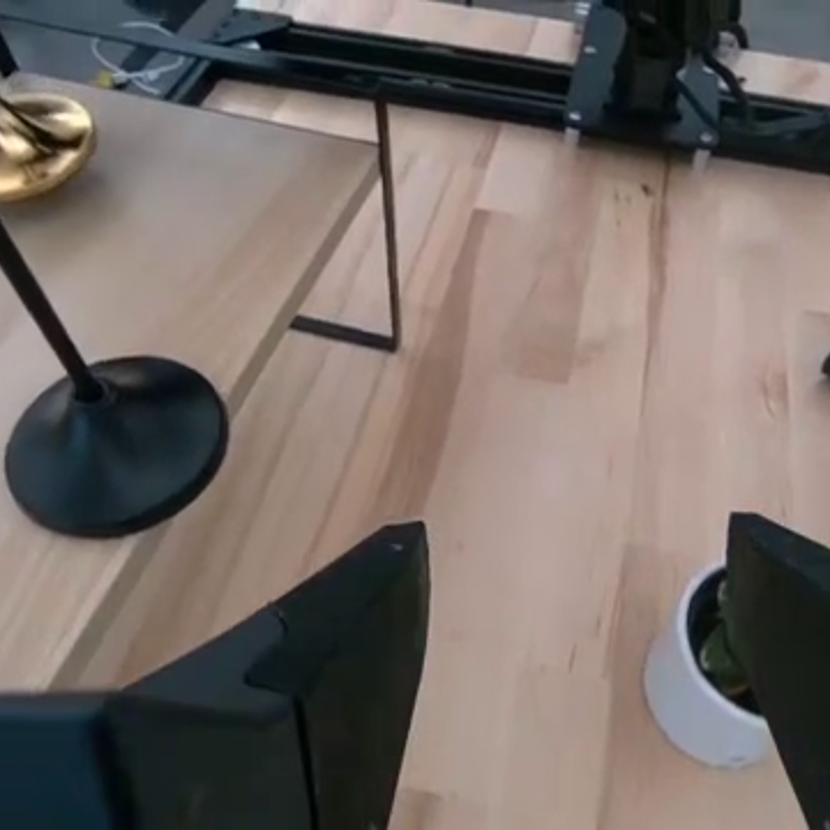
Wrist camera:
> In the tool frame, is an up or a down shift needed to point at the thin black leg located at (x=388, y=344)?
down
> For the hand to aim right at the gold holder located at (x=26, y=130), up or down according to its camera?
up
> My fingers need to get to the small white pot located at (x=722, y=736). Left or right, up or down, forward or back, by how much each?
right 7.5 centimetres, down 17.3 centimetres, forward 14.9 centimetres
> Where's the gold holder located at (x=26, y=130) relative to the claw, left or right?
left
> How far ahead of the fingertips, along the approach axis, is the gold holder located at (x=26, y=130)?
23.0 centimetres
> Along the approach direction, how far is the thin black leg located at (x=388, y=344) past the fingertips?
36.2 centimetres
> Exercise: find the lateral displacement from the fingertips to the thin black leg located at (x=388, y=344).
left 9.2 centimetres
